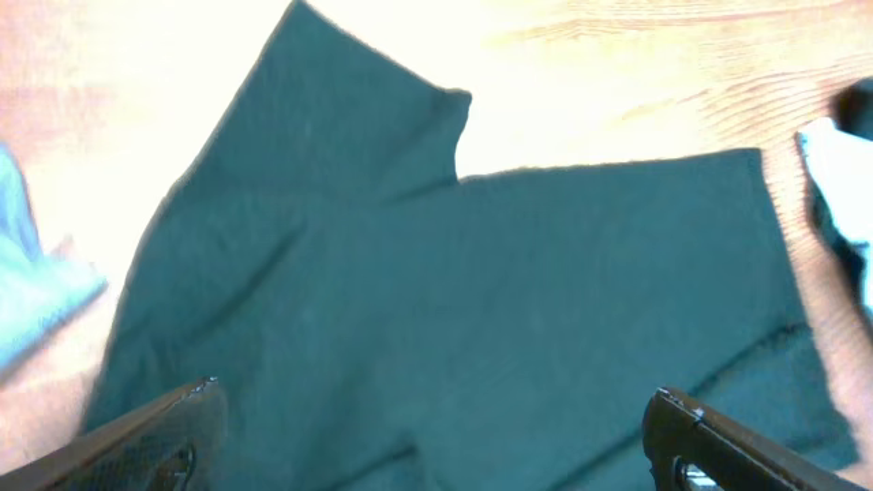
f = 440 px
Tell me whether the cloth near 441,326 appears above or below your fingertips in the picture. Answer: above
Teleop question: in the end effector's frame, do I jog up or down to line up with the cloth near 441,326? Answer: down
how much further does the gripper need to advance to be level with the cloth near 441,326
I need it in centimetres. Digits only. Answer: 19.1
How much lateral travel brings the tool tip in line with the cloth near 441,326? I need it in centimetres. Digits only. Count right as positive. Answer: 0.2
